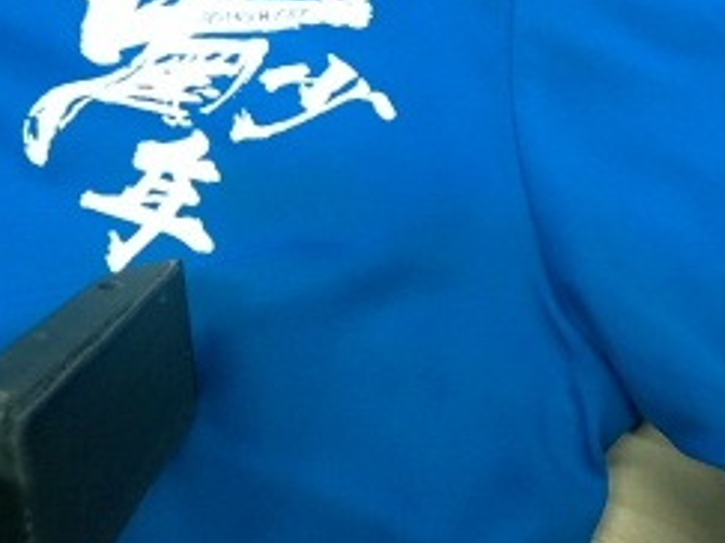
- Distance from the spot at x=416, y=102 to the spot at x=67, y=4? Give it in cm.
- About 8.0 centimetres, straight-line.
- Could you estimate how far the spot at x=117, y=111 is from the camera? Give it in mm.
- Approximately 134 millimetres.
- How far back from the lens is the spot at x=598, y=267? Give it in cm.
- Roughly 10.8 centimetres from the viewpoint.
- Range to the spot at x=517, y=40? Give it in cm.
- Roughly 13.7 centimetres from the viewpoint.
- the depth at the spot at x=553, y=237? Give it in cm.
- Approximately 11.3 centimetres.
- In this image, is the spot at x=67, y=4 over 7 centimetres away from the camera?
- Yes.
